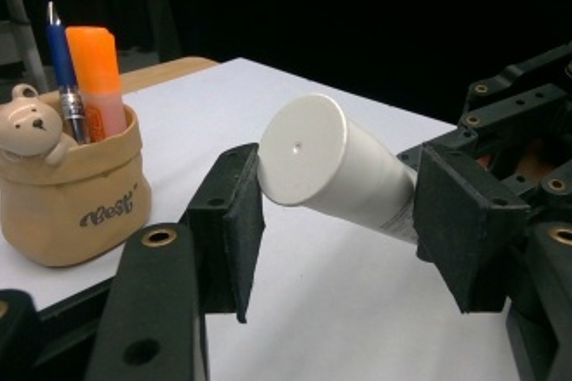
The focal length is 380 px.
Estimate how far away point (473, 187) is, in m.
0.079
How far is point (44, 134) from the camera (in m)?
0.176
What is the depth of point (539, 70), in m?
0.164
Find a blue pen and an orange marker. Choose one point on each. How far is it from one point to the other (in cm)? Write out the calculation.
Blue pen: pixel (73, 110), depth ≈ 23.0 cm
Orange marker: pixel (91, 42), depth ≈ 21.1 cm
Offset in the image plane ≈ 4.0 cm
Depth offset = 23.0 − 21.1 = 1.9 cm
Distance = √(offset in the image plane² + depth offset²) = √(4.0² + 1.9²) = 4.4 cm
